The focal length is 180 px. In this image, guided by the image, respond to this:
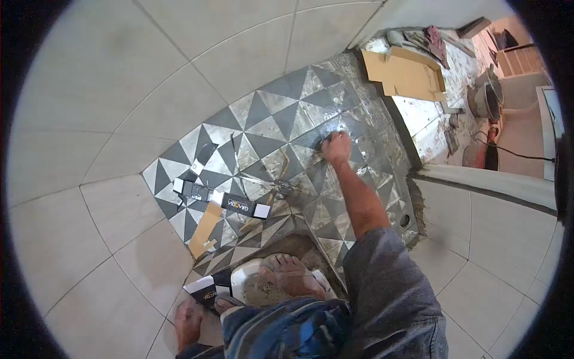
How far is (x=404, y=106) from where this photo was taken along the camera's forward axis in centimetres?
64.6

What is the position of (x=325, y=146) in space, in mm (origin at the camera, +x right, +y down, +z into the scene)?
(122, -113, 599)

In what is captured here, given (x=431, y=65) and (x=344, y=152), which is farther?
(x=431, y=65)

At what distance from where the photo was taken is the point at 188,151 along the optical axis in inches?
25.64

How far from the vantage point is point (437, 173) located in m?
0.676

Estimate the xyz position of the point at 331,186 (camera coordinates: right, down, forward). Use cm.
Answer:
(17.3, 2.3, 73.4)

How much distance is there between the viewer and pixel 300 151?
71.1 cm

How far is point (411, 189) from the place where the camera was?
2.567 ft

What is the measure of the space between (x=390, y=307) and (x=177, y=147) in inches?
31.68

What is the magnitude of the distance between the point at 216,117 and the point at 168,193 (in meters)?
0.381

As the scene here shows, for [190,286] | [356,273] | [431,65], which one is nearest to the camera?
[356,273]

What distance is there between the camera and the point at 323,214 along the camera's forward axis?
2.480 feet

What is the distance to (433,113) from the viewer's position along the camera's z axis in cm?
66.8

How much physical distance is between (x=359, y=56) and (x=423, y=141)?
1.634ft

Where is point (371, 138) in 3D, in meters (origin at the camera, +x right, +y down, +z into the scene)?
(0.361, -0.185, 0.741)

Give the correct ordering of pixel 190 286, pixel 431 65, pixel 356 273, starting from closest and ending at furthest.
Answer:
1. pixel 356 273
2. pixel 190 286
3. pixel 431 65

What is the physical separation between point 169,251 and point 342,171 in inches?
27.45

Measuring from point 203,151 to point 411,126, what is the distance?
89.1 cm

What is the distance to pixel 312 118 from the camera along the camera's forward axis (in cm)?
69.5

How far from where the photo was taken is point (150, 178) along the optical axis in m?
0.643

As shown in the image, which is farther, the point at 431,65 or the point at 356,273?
the point at 431,65

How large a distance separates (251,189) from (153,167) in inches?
18.01

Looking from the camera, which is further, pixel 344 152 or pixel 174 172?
pixel 174 172
